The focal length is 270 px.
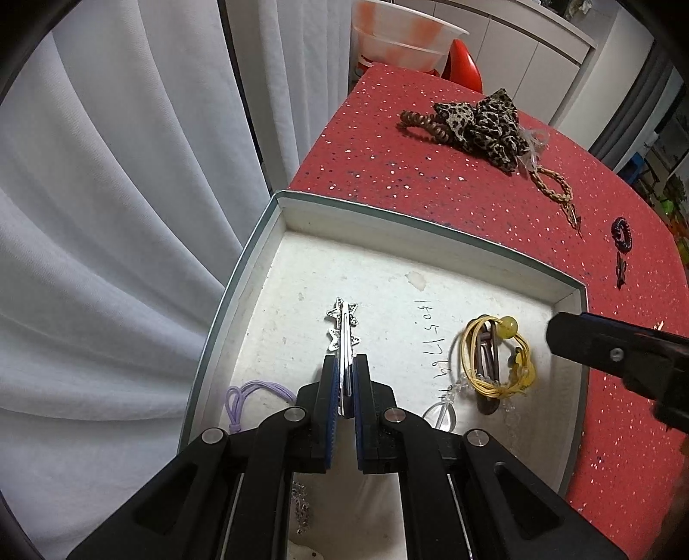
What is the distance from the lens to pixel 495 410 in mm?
128

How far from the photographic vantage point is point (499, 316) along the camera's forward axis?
0.15m

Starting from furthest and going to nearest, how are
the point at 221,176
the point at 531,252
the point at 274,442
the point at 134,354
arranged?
the point at 221,176, the point at 134,354, the point at 531,252, the point at 274,442

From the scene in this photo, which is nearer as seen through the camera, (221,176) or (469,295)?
(469,295)

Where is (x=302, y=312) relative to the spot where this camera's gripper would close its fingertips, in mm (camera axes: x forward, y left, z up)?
(17, 24, 25)

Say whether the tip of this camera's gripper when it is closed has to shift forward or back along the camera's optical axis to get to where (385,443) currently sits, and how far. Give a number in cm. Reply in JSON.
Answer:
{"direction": "back", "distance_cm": 6.0}

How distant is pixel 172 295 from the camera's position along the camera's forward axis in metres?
0.30

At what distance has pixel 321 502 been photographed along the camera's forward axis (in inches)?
4.34

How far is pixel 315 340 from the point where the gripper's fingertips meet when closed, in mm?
23

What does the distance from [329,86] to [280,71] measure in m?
0.33

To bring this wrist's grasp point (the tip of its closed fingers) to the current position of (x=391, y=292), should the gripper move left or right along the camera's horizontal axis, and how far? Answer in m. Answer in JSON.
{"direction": "right", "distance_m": 0.026}

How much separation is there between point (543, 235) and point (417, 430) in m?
0.21

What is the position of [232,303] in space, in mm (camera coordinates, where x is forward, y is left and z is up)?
(122, 56, -4)

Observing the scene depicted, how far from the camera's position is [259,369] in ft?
0.45

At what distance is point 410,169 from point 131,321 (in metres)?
0.31

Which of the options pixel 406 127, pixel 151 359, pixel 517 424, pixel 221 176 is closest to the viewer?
pixel 517 424

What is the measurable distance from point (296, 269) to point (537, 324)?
16.6 cm

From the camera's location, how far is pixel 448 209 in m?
0.18

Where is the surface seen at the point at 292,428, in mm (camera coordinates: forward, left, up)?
(71, 16, -39)

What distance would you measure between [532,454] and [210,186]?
1.480ft

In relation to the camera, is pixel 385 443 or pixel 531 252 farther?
pixel 531 252

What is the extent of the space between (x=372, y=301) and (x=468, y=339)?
6.0 cm

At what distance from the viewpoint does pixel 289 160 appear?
521mm

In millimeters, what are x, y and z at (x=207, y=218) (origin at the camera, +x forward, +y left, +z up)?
(313, 187, 103)

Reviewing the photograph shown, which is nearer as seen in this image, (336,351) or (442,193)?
(336,351)

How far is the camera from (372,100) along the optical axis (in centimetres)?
23.8

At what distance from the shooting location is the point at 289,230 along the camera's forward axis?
16.6cm
